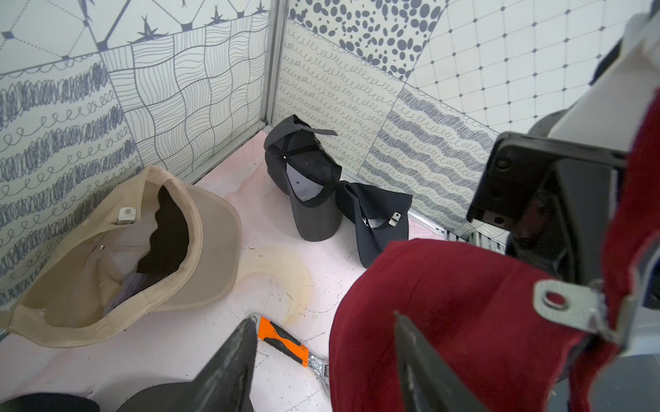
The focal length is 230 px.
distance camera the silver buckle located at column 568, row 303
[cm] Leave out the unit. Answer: 8.0
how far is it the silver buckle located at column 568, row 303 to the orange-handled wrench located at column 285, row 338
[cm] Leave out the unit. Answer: 38.2
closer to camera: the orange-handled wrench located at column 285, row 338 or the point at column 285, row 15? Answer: orange-handled wrench located at column 285, row 338
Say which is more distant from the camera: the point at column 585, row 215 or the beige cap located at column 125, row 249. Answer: beige cap located at column 125, row 249
